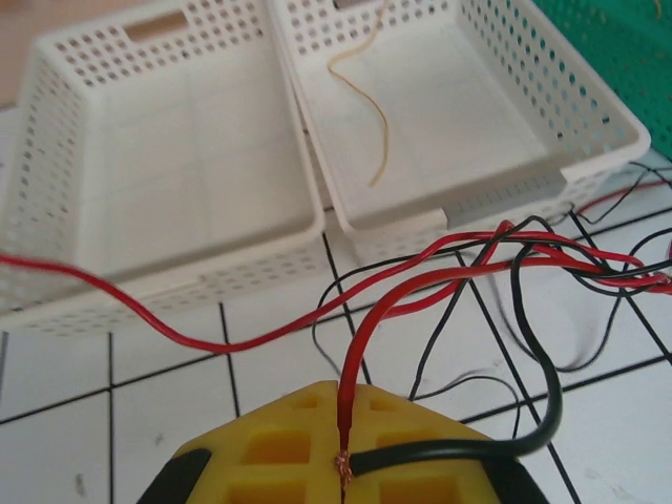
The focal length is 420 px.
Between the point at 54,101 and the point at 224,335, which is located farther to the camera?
the point at 54,101

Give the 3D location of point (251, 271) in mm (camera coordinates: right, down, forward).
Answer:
(-58, 12, 291)

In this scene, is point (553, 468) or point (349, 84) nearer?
point (553, 468)

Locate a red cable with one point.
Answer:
[420, 285]

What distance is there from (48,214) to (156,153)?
0.389ft

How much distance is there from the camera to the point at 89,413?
32.4 cm

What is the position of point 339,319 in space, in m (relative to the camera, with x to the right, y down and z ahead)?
(0.004, 0.051, 0.327)

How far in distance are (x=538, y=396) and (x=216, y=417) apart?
22.9 centimetres

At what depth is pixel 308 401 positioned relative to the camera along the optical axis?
82 millimetres

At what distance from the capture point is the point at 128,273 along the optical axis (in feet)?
1.231

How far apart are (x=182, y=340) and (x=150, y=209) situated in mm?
146

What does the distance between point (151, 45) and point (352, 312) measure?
0.376 metres

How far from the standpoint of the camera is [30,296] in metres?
0.336

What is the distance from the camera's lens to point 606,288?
12.00 inches

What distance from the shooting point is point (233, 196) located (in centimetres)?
39.7

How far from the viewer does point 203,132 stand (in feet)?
1.453

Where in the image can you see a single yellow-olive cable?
(373, 105)

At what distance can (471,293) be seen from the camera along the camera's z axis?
320mm

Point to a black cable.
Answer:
(536, 348)

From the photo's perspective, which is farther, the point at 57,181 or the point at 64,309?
the point at 57,181
